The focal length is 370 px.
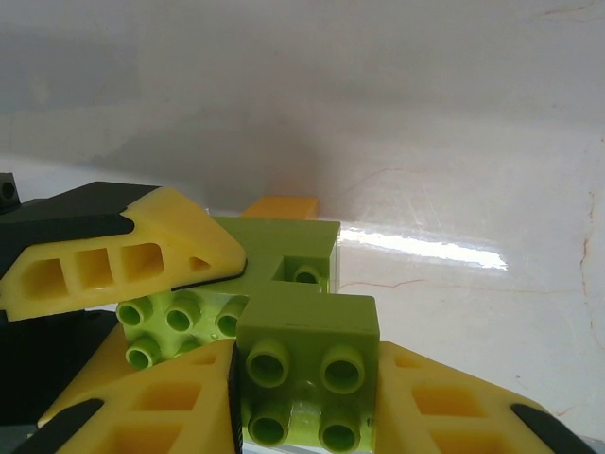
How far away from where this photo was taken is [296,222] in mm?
153

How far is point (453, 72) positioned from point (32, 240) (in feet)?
0.557

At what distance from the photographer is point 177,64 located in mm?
191

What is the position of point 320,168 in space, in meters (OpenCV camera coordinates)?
(0.011, -0.030, 0.195)

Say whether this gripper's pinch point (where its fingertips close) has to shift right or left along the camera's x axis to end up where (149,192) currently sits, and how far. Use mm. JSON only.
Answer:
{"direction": "left", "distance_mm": 50}

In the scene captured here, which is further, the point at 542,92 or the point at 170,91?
the point at 170,91

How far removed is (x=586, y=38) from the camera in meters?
0.150

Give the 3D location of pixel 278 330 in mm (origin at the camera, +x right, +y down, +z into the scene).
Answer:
(-5, 22, 80)

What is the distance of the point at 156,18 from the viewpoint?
185 mm

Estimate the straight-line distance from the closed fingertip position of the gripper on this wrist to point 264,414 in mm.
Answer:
18

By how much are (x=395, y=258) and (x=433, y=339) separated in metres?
0.057

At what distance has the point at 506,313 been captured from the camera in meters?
0.202

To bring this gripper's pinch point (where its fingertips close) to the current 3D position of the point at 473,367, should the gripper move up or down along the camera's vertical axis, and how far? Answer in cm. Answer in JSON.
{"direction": "down", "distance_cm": 5.0}

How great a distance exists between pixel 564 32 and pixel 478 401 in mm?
160

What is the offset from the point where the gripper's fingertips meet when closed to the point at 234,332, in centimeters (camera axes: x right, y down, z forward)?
(-2.1, -0.3, 1.5)

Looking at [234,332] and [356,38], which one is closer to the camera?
[234,332]

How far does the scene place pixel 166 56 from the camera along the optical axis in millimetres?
191

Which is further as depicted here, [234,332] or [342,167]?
[342,167]

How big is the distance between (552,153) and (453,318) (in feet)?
0.326

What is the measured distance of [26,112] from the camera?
0.222 metres

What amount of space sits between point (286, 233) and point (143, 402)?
3.42 inches

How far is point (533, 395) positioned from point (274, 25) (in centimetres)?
25.0

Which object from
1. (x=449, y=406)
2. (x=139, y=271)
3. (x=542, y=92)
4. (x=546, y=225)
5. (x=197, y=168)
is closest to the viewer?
(x=449, y=406)

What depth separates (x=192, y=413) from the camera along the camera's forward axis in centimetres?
6.0

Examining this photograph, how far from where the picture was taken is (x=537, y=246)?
18.5cm

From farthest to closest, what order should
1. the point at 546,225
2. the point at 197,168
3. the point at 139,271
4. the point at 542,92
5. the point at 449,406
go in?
the point at 197,168, the point at 546,225, the point at 542,92, the point at 139,271, the point at 449,406

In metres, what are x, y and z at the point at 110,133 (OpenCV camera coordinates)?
(-0.111, -0.054, 0.215)
